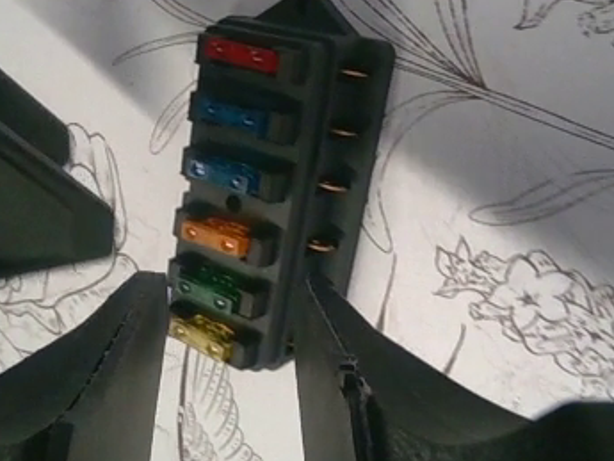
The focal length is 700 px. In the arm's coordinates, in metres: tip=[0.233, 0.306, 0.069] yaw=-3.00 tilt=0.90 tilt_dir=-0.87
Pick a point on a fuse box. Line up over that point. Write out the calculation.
Fuse box: at (290, 95)
Spot straight below the gripper: (303, 255)
Error right in the picture ≈ 0.000 m
Error up in the picture ≈ 0.041 m
Picture right, in the arm's axes = (cos(yaw), sin(yaw)) = (cos(-3.00), sin(-3.00)) = (-0.990, -0.141)
Picture up, in the arm's axes = (-sin(yaw), cos(yaw)) = (0.141, -0.990)
Move = error right · picture right + error up · picture up = 0.000 · (-0.990, -0.141) + 0.041 · (0.141, -0.990) = (0.006, -0.041) m
Target = tip + move = (0.233, 0.306) + (0.006, -0.041) = (0.239, 0.265) m
Length of the move = √(0.006² + (-0.041)²) = 0.041 m
Lined up before the move (within 0.02 m)? 0.041 ≥ 0.02, so no
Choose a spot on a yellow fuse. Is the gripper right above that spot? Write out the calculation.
Yellow fuse: at (207, 335)
Spot straight below the gripper: (303, 255)
Error right in the picture ≈ -0.023 m
Error up in the picture ≈ -0.023 m
Picture right, in the arm's axes = (cos(yaw), sin(yaw)) = (cos(-3.00), sin(-3.00)) = (-0.990, -0.141)
Picture up, in the arm's axes = (-sin(yaw), cos(yaw)) = (0.141, -0.990)
Move = error right · picture right + error up · picture up = -0.023 · (-0.990, -0.141) + (-0.023) · (0.141, -0.990) = (0.020, 0.026) m
Target = tip + move = (0.233, 0.306) + (0.020, 0.026) = (0.253, 0.332) m
Length of the move = √(0.020² + 0.026²) = 0.033 m
Lined up (within 0.02 m)? 0.033 ≥ 0.02, so no
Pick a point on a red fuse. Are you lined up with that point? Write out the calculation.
Red fuse: at (223, 50)
Spot straight below the gripper: (303, 255)
Error right in the picture ≈ -0.017 m
Error up in the picture ≈ 0.052 m
Picture right, in the arm's axes = (cos(yaw), sin(yaw)) = (cos(-3.00), sin(-3.00)) = (-0.990, -0.141)
Picture up, in the arm's axes = (-sin(yaw), cos(yaw)) = (0.141, -0.990)
Move = error right · picture right + error up · picture up = -0.017 · (-0.990, -0.141) + 0.052 · (0.141, -0.990) = (0.024, -0.049) m
Target = tip + move = (0.233, 0.306) + (0.024, -0.049) = (0.257, 0.257) m
Length of the move = √(0.024² + (-0.049)²) = 0.055 m
Lined up (within 0.02 m)? 0.055 ≥ 0.02, so no
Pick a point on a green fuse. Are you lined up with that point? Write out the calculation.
Green fuse: at (203, 282)
Spot straight below the gripper: (303, 255)
Error right in the picture ≈ -0.024 m
Error up in the picture ≈ -0.009 m
Picture right, in the arm's axes = (cos(yaw), sin(yaw)) = (cos(-3.00), sin(-3.00)) = (-0.990, -0.141)
Picture up, in the arm's axes = (-sin(yaw), cos(yaw)) = (0.141, -0.990)
Move = error right · picture right + error up · picture up = -0.024 · (-0.990, -0.141) + (-0.009) · (0.141, -0.990) = (0.022, 0.012) m
Target = tip + move = (0.233, 0.306) + (0.022, 0.012) = (0.255, 0.318) m
Length of the move = √(0.022² + 0.012²) = 0.025 m
Lined up (within 0.02 m)? 0.025 ≥ 0.02, so no
